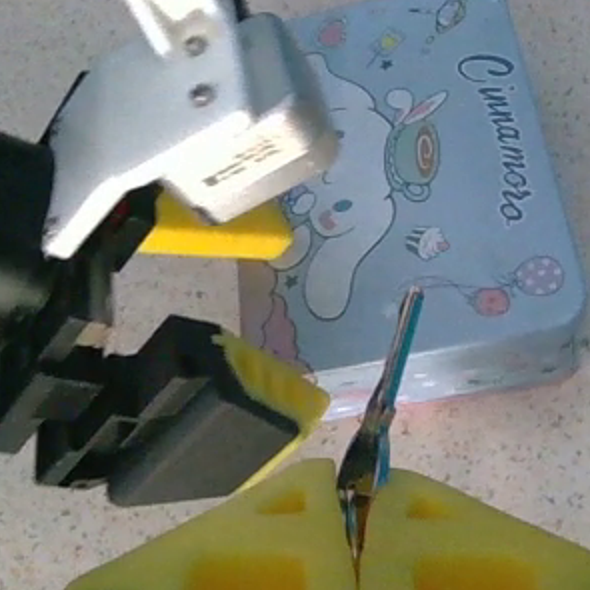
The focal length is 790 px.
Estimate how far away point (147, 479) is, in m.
0.217
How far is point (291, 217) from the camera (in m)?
0.319
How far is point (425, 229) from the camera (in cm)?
30.1
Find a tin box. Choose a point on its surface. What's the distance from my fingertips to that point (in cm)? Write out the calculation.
Where the fingertips would meet: pixel (360, 508), depth ≈ 9.3 cm
Tin box: pixel (451, 181), depth ≈ 30.7 cm
Ahead = object depth - fingertip depth = 30.7 - 9.3 = 21.4 cm
Right of the fingertips ≈ 3.9 cm
Down from the fingertips ≈ -4.9 cm
Straight-line distance = √(ahead² + right² + down²) = √(21.4² + 3.9² + (-4.9)²) = 22.3 cm
